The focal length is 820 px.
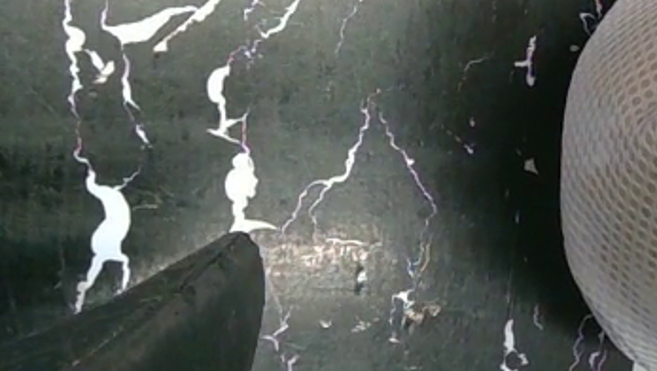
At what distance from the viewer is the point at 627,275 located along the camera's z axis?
216 mm

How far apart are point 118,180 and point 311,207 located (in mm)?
52

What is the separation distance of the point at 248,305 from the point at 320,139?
0.10 m

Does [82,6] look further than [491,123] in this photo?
No

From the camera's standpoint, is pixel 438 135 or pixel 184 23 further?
pixel 438 135

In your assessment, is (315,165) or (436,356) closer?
(315,165)

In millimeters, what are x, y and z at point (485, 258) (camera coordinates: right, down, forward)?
(51, 24, 264)

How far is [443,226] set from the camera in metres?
0.26

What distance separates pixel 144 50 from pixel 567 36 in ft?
0.44

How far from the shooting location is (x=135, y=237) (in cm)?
21.9

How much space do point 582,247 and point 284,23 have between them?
0.11 metres

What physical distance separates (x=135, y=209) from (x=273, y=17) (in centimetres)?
6.1

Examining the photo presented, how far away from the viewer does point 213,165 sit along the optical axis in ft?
0.73

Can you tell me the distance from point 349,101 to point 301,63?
18 mm

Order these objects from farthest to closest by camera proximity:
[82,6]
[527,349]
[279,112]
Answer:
[527,349] > [279,112] > [82,6]

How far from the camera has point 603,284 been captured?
0.753 feet

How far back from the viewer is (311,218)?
9.34 inches

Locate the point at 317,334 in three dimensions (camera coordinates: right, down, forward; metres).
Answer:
(-0.002, 0.043, 0.243)

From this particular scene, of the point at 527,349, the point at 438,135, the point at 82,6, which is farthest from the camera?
the point at 527,349

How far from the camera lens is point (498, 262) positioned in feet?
0.87

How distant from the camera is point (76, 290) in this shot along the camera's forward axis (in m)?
0.21

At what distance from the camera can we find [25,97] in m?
0.20

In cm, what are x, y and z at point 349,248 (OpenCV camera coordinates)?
(0.7, 1.8, 24.3)
